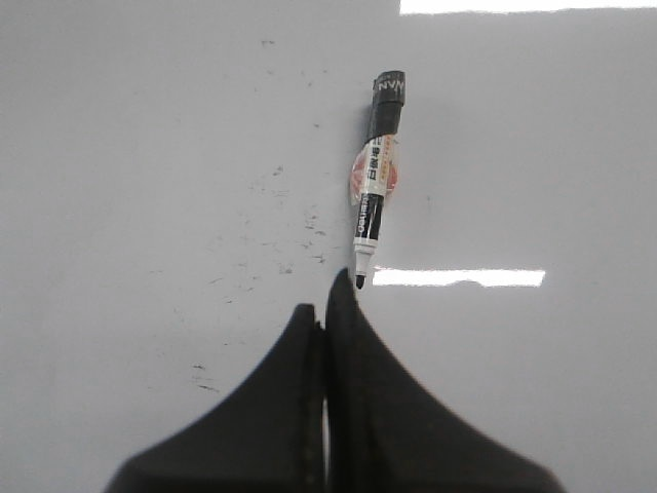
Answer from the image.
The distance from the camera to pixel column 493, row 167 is 33.6 cm.
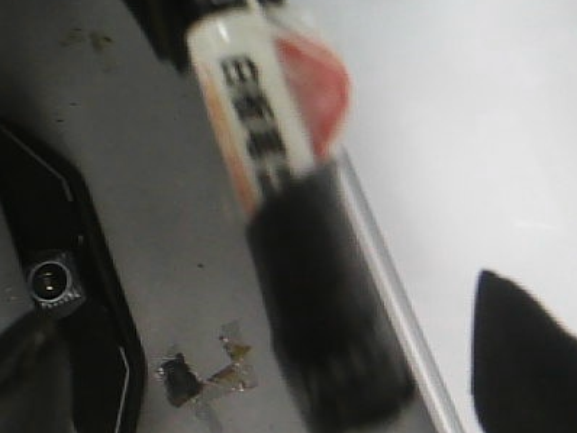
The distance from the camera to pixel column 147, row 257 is 96.0 cm.
